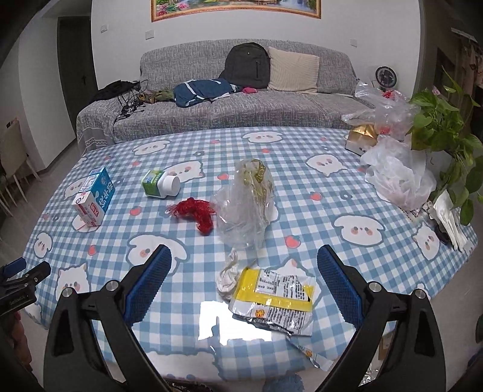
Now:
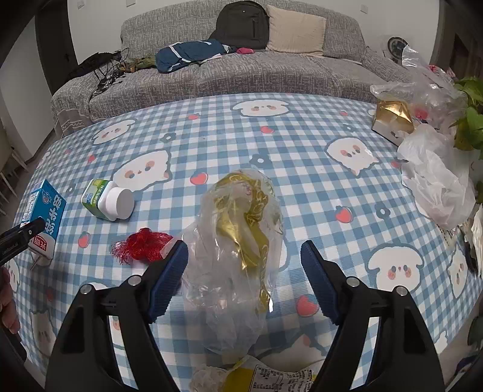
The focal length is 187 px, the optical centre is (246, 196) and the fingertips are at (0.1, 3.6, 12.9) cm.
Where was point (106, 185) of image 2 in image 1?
[163, 173]
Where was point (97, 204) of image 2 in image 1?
[156, 183]
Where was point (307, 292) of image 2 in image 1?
[292, 233]
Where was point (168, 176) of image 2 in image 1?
[202, 175]
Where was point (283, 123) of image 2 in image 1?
[277, 147]
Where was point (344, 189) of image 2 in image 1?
[317, 183]
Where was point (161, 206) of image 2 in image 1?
[198, 190]
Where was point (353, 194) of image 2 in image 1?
[323, 186]
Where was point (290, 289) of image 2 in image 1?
[281, 231]
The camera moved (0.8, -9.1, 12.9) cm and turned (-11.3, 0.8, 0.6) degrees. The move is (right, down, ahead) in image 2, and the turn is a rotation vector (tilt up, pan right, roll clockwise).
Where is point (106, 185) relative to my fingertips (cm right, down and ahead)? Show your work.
Match in image 1: (163, 173)
Lens distortion: too large to triangulate
Depth by eye ≈ 17.8 cm
Right of the camera ≈ -16.9 cm
Down from the camera ≈ -1.3 cm
From the fingertips = (right, down, depth) − fingertips = (-16.9, -1.3, 17.8) − (0.1, 3.6, 12.9) = (-17.0, -4.9, 4.9) cm
Would closing now pinch that exact spot? no
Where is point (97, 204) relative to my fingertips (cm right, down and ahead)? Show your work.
Match in image 1: (156, 183)
Lens distortion: too large to triangulate
Depth by eye ≈ 16.5 cm
Right of the camera ≈ -17.3 cm
Down from the camera ≈ 1.0 cm
From the fingertips = (right, down, depth) − fingertips = (-17.3, 1.0, 16.5) − (0.1, 3.6, 12.9) = (-17.4, -2.6, 3.6) cm
Would closing now pinch that exact spot? no
